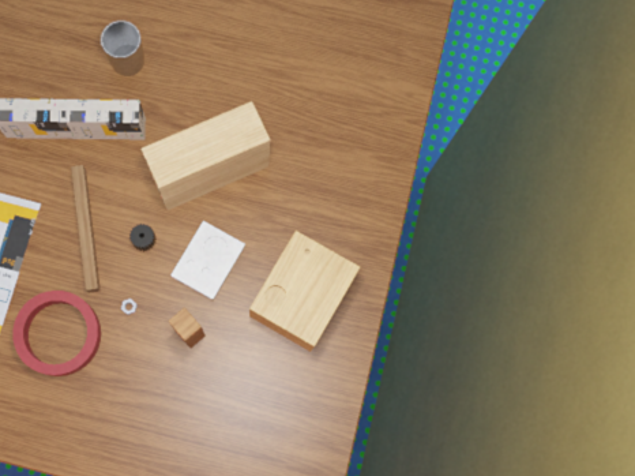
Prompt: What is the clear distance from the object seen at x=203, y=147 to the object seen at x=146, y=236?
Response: 31 millimeters

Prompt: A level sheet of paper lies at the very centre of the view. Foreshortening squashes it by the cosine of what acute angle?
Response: 14 deg

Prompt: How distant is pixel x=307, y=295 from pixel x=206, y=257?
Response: 139 millimeters

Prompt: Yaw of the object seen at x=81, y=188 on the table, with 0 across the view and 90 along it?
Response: 81 deg

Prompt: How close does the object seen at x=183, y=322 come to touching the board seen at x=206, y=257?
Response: 32 millimeters

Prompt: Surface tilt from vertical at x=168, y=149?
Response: 90 deg

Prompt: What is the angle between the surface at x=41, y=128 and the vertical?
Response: 0 deg

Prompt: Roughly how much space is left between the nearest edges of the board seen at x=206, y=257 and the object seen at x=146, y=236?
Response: 39 millimeters

